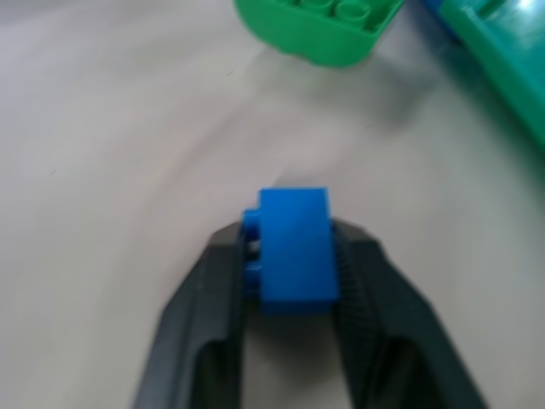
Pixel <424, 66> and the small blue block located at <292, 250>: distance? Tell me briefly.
Around 11 centimeters, point to point.
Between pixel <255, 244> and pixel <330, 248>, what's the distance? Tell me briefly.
roughly 2 centimeters
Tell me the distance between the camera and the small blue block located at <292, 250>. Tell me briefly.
Maybe 8 centimeters.
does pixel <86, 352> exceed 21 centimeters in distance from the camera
No.
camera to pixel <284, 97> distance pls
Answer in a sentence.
It's about 13 centimeters away.
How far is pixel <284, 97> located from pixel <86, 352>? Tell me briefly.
11 centimeters or so.
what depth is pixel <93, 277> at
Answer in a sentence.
Pixel <93, 277> sits about 10 centimeters away.
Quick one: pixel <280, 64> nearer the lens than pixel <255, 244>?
No.
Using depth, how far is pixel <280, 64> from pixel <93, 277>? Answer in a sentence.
My estimate is 11 centimeters.
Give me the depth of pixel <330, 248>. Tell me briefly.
8 centimeters, roughly.
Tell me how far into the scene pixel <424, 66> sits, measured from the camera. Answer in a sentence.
It's 14 centimeters away.
